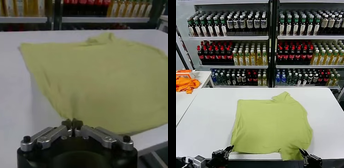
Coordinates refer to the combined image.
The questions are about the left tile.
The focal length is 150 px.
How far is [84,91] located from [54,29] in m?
0.85

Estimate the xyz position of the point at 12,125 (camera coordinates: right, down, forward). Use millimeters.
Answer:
(-127, 74, 254)

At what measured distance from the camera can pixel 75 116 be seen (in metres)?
0.29

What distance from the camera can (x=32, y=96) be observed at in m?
0.32

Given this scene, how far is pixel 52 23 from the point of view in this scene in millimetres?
1051

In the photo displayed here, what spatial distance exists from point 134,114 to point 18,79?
27.9 centimetres

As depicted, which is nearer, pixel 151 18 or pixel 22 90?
pixel 22 90

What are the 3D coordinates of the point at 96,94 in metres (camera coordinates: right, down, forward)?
(0.027, 0.024, 0.361)

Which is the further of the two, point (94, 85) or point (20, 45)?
point (20, 45)

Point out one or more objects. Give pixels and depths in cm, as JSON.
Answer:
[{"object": "T-shirt", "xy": [108, 77], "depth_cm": 43.2}]

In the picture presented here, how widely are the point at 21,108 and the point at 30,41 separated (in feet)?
1.11

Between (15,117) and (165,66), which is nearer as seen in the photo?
(15,117)

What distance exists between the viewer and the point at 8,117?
0.26 meters

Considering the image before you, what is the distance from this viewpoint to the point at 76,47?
0.56m

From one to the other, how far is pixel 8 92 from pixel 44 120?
0.366 ft

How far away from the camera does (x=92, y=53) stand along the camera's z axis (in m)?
0.54

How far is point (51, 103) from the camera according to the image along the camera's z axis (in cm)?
31.4

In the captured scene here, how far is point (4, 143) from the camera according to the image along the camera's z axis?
22.5cm
